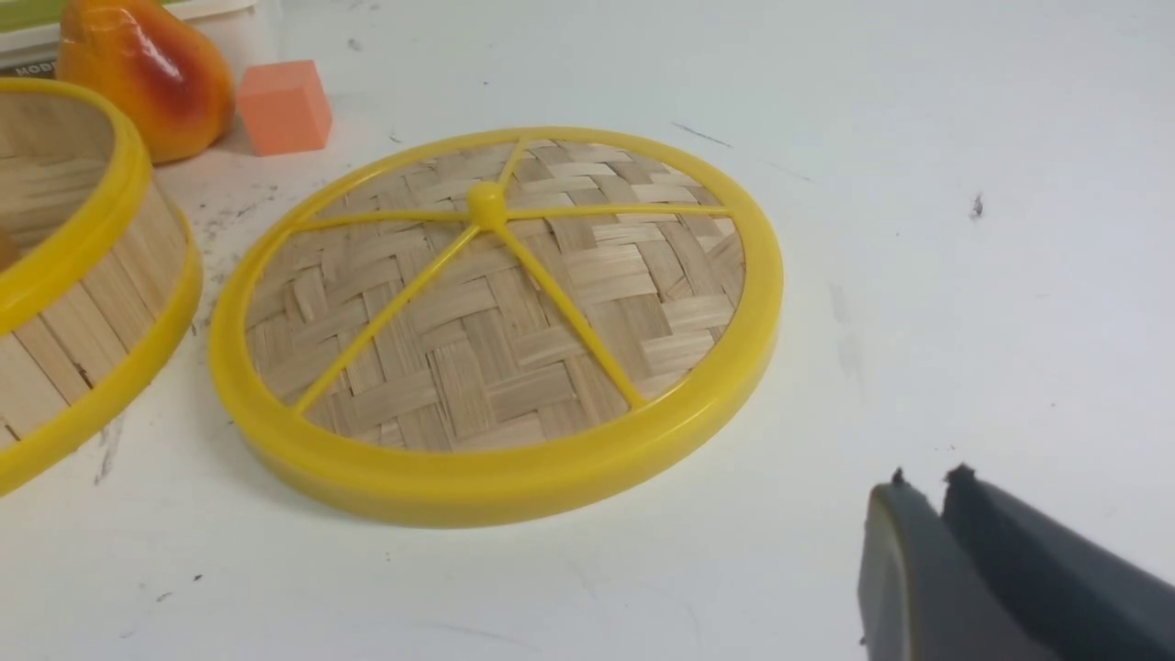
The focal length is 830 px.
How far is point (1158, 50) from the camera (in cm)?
43.5
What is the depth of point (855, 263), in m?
0.338
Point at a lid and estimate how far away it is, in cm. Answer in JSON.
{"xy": [483, 313], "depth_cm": 29.0}
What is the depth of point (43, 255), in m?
0.278
